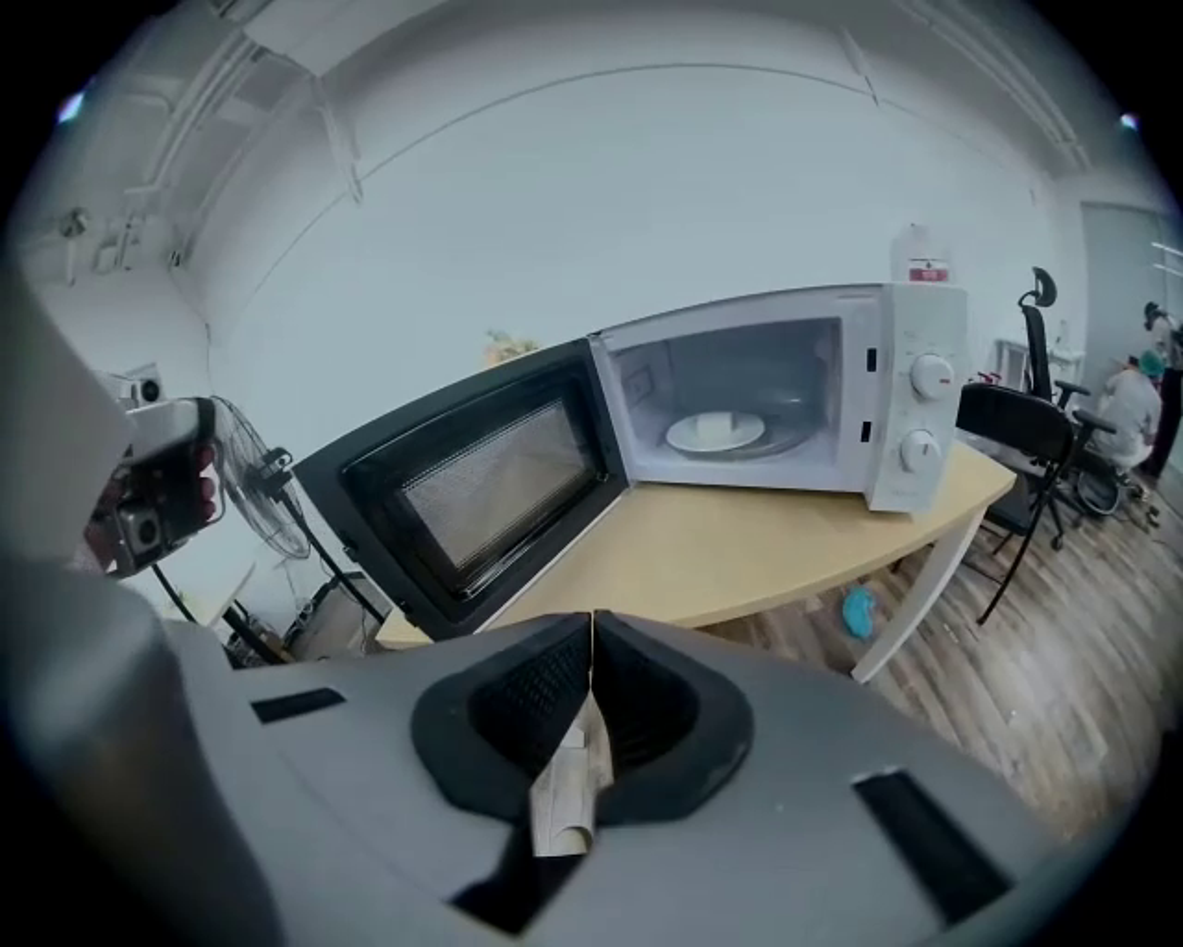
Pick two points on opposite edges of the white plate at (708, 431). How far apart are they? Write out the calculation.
True span ≈ 14.9 cm
Opposite edges: (666, 432), (762, 432)
Apparent span = 762 - 666 = 96 px
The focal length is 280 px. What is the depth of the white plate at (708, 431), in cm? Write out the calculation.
Depth = focal length * true span / apparent span = 280 * 14.9 / 96 = 43.5 cm
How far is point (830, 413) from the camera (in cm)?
28.4
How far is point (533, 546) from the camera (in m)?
0.325
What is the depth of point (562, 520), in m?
0.355
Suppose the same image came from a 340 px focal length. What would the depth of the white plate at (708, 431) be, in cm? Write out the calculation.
Depth = focal length * true span / apparent span = 340 * 14.9 / 96 = 52.8 cm
